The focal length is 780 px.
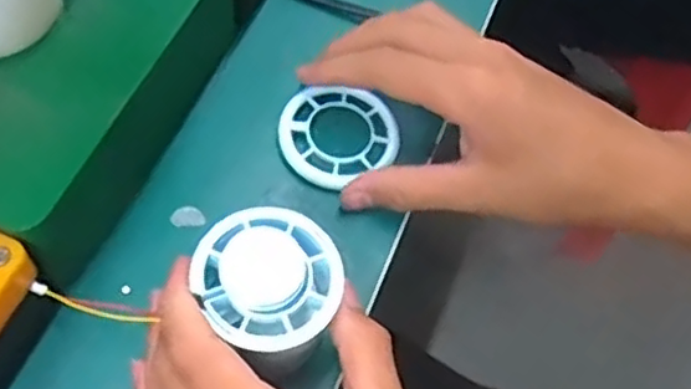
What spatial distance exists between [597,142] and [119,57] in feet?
0.643

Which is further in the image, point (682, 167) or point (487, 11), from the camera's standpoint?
point (487, 11)

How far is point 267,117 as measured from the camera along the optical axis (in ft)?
1.257

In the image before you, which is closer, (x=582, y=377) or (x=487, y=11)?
(x=487, y=11)

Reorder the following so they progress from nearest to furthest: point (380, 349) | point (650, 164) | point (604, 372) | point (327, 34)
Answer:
point (380, 349), point (650, 164), point (327, 34), point (604, 372)

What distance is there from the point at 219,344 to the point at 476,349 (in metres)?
0.922

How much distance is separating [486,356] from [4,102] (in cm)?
95.1

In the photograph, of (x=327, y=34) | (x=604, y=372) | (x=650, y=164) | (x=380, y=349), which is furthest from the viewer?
(x=604, y=372)

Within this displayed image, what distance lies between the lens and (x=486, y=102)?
32.2 cm

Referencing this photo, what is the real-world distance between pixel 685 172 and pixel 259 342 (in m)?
0.190

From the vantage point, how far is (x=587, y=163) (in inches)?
12.53

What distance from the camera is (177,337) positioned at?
0.875 ft

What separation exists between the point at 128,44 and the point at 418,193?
0.446 feet

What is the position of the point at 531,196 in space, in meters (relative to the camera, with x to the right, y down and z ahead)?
(0.079, 0.001, 0.328)

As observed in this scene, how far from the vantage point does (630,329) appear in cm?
107.8

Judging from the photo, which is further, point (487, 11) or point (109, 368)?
point (487, 11)

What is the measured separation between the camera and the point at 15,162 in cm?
28.8

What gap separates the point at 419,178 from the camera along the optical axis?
342mm

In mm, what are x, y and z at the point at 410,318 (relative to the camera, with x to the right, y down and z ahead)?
(96, 182, 1139)

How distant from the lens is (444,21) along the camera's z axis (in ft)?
1.164

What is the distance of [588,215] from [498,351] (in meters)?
0.845

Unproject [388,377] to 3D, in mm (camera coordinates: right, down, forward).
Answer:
(16, 67, 285)

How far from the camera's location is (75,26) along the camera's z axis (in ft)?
1.032
